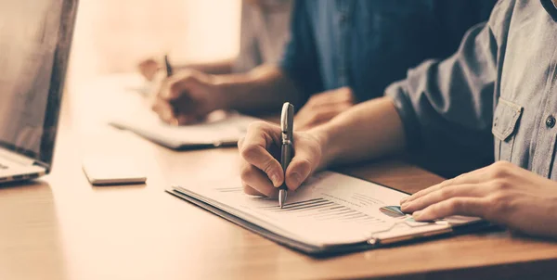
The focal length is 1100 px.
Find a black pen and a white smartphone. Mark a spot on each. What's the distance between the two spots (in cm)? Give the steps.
Black pen: at (286, 146), depth ~ 140.2 cm
White smartphone: at (111, 171), depth ~ 151.3 cm
Offset across the image ~ 24.1 cm
Depth offset = 151.3 - 140.2 = 11.1 cm
Straight-line distance = sqrt(offset across the image**2 + depth offset**2) = sqrt(24.1**2 + 11.1**2) = 26.5 cm
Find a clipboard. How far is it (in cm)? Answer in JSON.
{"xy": [332, 249], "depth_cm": 120.1}
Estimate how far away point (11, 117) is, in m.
1.565
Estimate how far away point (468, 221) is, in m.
1.282
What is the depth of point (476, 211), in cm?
127.2
